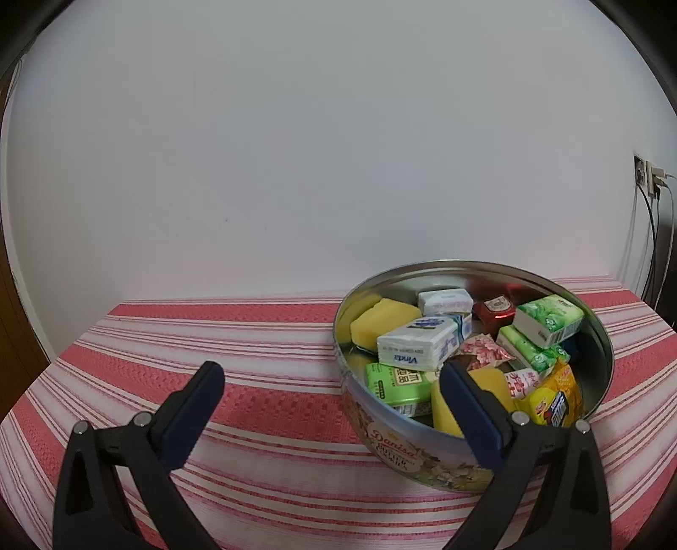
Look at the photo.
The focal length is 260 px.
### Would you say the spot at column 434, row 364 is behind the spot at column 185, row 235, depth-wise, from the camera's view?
no

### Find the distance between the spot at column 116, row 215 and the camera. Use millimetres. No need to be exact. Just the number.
419

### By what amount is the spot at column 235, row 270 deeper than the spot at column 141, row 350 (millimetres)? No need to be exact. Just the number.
106

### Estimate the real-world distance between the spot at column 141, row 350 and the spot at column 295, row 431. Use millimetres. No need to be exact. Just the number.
312

